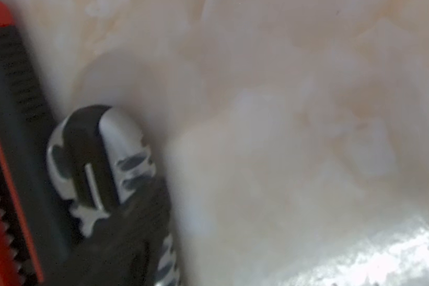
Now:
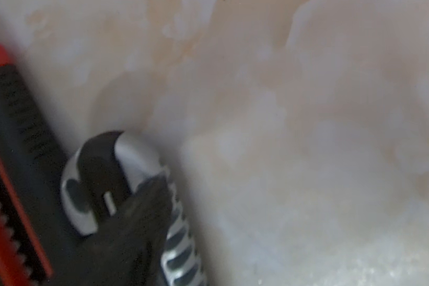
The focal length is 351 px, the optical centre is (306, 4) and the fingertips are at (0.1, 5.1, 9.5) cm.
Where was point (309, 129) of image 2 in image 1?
[227, 98]
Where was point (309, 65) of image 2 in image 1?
[224, 37]
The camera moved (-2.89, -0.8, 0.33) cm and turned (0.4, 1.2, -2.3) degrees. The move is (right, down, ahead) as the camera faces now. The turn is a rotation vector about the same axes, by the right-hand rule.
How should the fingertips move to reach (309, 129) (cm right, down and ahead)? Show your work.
Same point in image 1: (227, 98)
Lens distortion: small
With the camera's turn undone = (227, 98) rotated by (-0.4, -1.2, 2.3) degrees = (215, 98)
Disparity in x = 215 - 309 = -94 px
Pixels from centre = 215 - 306 = -91 px
Depth = (focal length * move right - pixels from centre * move ahead) / disparity = (351 * (-2.89) - (-91) * 0.33) / (-94) = (-1014.39 - (-30.03)) / (-94) = -984.36 / (-94) = 10.5 cm
Right of the camera ~ 0.1 cm
Down from the camera ~ 3.5 cm
From the fingertips = (right, down, depth) - fingertips = (0.1, 3.5, 10.5) - (0.1, 5.1, 9.5) = (0.0, -1.6, 1.0) cm
Would the fingertips close on that exact spot? no
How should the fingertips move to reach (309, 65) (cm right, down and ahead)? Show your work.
Same point in image 1: (224, 37)
Lens distortion: small
With the camera's turn undone = (224, 37) rotated by (-0.4, -1.2, 2.3) degrees = (215, 36)
Disparity in x = 215 - 309 = -94 px
Pixels from centre = 215 - 306 = -91 px
Depth = (focal length * move right - pixels from centre * move ahead) / disparity = (351 * (-2.89) - (-91) * 0.33) / (-94) = (-1014.39 - (-30.03)) / (-94) = -984.36 / (-94) = 10.5 cm
Right of the camera = (x - centre x) * depth / focal length = (309 - 306) * 10.5 / 351 = 0.1 cm
Down from the camera = (y - centre y) * depth / focal length = (65 - 4) * 10.5 / 351 = 1.8 cm
From the fingertips = (right, down, depth) - fingertips = (0.1, 1.8, 10.5) - (0.1, 5.1, 9.5) = (0.0, -3.3, 1.0) cm
Would the fingertips close on that exact spot? no
